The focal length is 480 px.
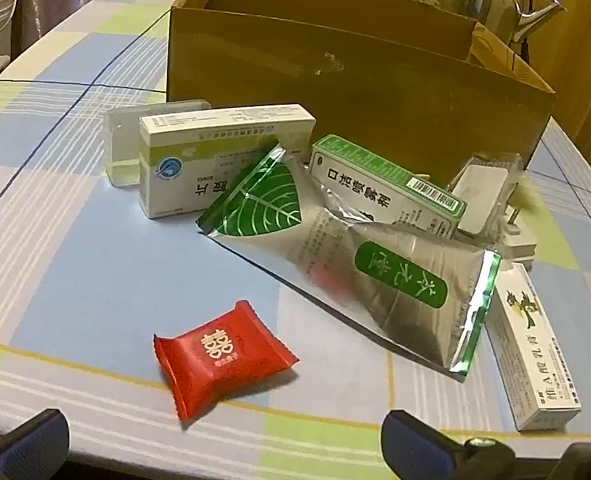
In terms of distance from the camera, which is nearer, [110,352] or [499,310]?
[110,352]

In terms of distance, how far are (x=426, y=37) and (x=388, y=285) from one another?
1.302 ft

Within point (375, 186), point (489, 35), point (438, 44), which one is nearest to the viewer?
point (375, 186)

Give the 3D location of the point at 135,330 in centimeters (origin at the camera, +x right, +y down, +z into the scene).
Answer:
(-8.9, 5.0, 25.3)

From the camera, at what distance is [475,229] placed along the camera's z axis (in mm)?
321

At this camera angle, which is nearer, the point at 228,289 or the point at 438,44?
the point at 228,289

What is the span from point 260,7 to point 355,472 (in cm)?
48.9

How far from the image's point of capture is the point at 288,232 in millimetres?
290

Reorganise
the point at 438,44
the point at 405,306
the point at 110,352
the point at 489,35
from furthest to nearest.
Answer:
the point at 438,44 → the point at 489,35 → the point at 405,306 → the point at 110,352

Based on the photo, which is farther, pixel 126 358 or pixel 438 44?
pixel 438 44

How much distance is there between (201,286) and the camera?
0.944 ft

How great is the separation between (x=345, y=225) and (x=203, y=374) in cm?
11.7

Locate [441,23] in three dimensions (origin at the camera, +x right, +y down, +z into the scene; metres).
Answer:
(0.183, -0.266, 0.522)

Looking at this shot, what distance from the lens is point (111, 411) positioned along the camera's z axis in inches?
8.34

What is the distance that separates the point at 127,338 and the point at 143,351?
0.52 inches

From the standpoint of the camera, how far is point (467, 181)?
35.8 centimetres

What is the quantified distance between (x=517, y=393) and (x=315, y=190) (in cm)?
17.9

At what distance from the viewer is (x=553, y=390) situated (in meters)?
0.249

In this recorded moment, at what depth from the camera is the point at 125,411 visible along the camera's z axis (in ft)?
0.701

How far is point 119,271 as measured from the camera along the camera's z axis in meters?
0.282

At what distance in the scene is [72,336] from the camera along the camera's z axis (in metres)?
0.239

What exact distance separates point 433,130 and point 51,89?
0.388 meters

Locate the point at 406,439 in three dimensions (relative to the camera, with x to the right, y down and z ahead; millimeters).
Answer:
(31, 51, 116)
